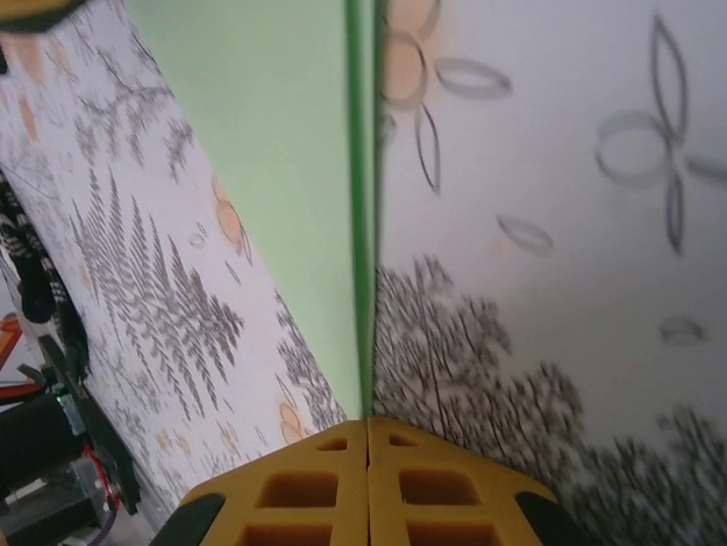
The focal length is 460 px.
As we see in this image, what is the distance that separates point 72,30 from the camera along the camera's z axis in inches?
5.62

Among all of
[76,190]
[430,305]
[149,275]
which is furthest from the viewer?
[76,190]

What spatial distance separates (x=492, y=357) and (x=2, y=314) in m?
0.74

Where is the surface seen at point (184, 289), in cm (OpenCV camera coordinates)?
(-5.6, 0.5, 14.4)

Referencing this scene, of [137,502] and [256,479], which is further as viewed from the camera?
[137,502]

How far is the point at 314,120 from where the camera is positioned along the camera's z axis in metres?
0.08

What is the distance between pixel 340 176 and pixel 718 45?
5.1 centimetres

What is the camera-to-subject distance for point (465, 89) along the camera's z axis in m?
0.06

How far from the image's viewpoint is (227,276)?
120 mm

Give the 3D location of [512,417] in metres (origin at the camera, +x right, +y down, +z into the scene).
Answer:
(0.022, 0.021, 0.067)

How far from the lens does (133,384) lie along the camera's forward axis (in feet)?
0.80

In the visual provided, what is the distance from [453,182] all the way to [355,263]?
25 millimetres

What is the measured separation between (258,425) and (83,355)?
23.4 cm

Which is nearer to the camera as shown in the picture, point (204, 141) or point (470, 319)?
point (470, 319)

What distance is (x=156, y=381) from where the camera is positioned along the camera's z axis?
205mm

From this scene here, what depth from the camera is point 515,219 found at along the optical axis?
57 millimetres

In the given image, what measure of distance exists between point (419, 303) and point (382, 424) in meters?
0.03

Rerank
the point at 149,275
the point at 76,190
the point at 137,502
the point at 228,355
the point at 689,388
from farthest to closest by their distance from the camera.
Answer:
the point at 137,502
the point at 76,190
the point at 149,275
the point at 228,355
the point at 689,388

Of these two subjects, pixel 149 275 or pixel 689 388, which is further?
pixel 149 275

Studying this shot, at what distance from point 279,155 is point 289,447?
53mm

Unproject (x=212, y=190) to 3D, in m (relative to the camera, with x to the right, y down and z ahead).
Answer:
(-0.036, -0.020, 0.110)

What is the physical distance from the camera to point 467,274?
0.07 meters

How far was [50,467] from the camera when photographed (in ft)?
1.19
